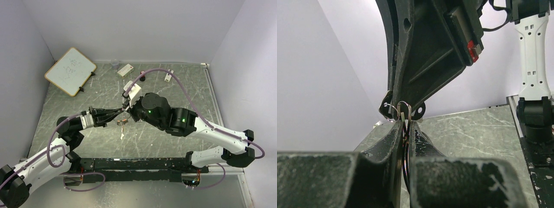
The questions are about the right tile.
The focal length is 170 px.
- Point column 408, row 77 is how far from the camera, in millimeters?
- About 142 mm from the camera.
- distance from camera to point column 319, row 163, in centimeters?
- Point column 319, row 163 sits about 3.3 cm away.
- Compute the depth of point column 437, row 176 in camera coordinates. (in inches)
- Somewhere near 1.3 in.
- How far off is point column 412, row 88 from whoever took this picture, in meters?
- Approximately 0.147 m.
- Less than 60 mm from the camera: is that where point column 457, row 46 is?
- no
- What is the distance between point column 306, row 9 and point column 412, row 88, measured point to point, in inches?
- About 33.5 in apart.
